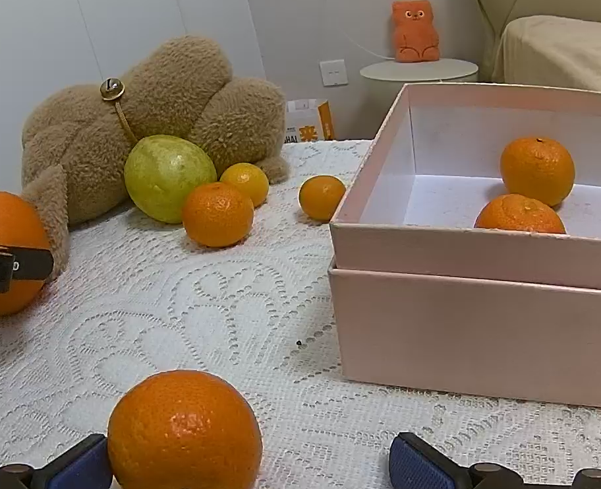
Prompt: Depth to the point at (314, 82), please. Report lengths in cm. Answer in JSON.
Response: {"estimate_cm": 164.2}

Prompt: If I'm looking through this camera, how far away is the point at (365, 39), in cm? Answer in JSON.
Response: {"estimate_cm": 151.7}

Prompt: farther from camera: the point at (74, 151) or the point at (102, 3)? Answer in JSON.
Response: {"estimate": "point at (102, 3)"}

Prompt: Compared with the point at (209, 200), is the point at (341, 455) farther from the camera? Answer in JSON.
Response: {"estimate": false}

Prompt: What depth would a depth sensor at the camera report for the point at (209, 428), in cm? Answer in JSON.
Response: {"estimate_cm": 11.1}

